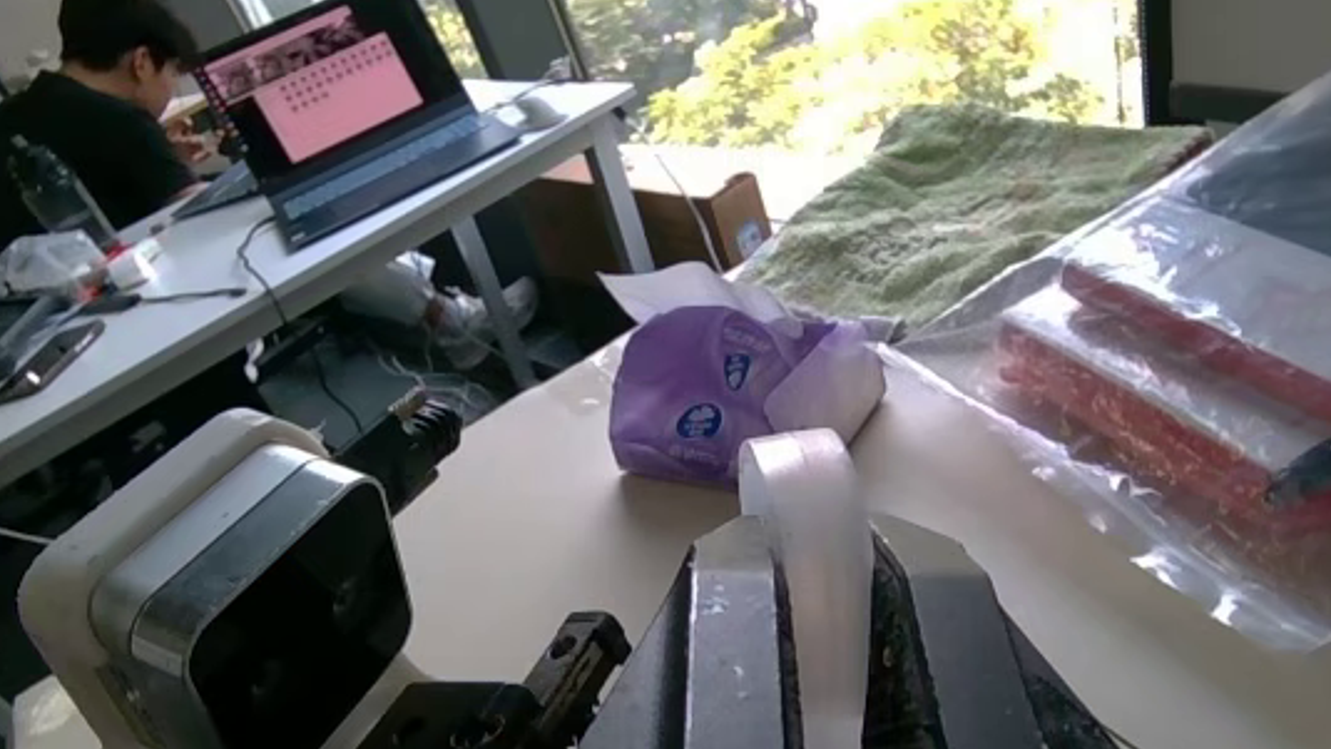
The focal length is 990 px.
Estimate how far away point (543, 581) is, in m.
0.494
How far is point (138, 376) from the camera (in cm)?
111.0
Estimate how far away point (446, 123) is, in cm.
144.2
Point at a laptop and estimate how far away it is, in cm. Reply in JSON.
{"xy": [344, 105], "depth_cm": 140.3}
